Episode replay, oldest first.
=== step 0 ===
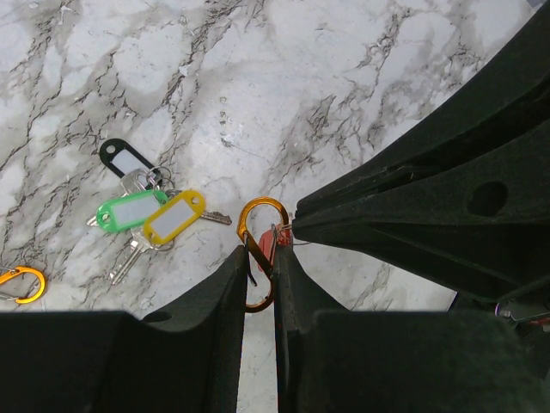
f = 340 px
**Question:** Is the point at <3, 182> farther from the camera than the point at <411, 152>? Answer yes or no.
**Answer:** Yes

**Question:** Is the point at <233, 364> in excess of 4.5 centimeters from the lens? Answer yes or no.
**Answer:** Yes

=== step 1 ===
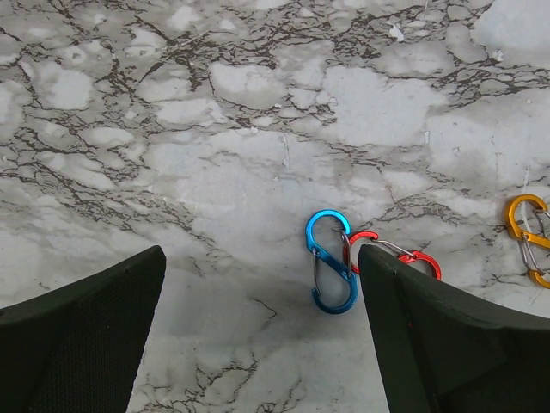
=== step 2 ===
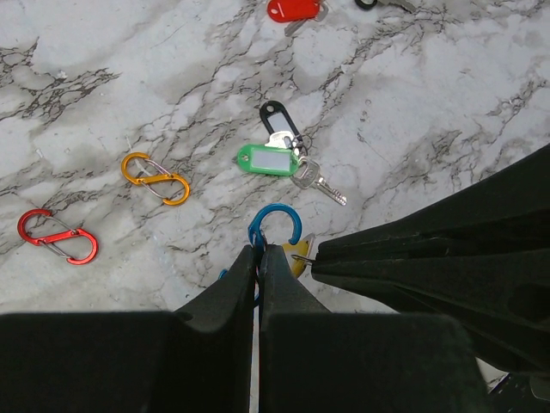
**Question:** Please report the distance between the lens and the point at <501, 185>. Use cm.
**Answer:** 8.5

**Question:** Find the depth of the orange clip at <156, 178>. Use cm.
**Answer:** 23.7

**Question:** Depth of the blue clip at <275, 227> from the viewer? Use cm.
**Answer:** 26.2

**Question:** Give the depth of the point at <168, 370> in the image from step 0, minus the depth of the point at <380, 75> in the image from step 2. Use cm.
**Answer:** -26.3

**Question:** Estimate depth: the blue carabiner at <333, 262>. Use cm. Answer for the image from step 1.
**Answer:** 17.0

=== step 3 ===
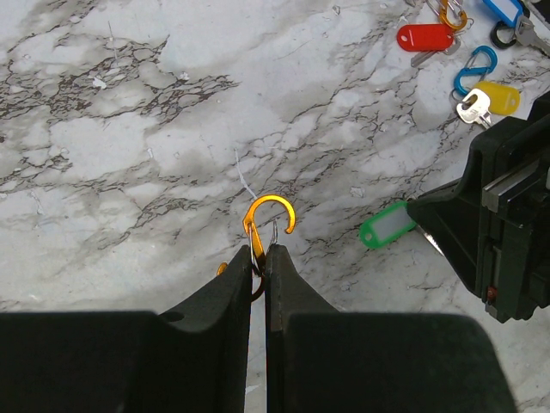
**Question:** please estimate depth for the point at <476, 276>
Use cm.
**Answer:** 18.8

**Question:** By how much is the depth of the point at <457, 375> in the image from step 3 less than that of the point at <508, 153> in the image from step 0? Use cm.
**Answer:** 4.1

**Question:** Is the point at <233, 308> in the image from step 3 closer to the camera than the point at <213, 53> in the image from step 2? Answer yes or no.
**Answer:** Yes

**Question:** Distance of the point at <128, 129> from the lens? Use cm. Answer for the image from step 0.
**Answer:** 24.4

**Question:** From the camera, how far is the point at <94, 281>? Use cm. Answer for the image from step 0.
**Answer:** 22.4

